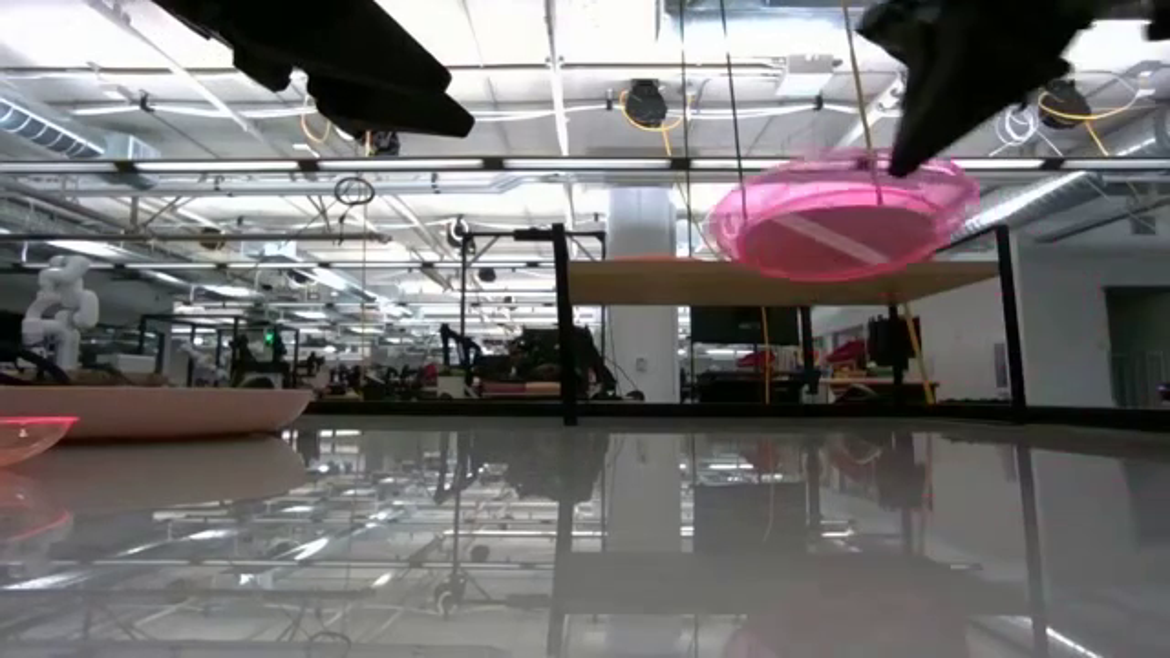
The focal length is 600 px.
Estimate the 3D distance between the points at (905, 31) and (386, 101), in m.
0.275
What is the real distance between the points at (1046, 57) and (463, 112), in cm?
27.0
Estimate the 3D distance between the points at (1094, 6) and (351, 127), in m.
0.363
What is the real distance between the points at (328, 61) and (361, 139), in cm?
12.3
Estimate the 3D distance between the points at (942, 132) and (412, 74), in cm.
25.7
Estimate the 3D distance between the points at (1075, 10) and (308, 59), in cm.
32.9
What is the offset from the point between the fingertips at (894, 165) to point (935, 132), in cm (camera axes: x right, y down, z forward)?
1.3, -1.3, -1.4
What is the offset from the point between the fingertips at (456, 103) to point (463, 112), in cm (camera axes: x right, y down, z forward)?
-0.2, -0.5, 2.5
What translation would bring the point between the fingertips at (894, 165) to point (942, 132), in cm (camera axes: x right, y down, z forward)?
1.6, -1.3, -1.5
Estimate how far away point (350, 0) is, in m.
0.234
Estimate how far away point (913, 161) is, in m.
0.310
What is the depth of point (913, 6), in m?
0.346
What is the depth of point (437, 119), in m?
0.296
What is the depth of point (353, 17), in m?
0.235
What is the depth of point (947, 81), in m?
0.288
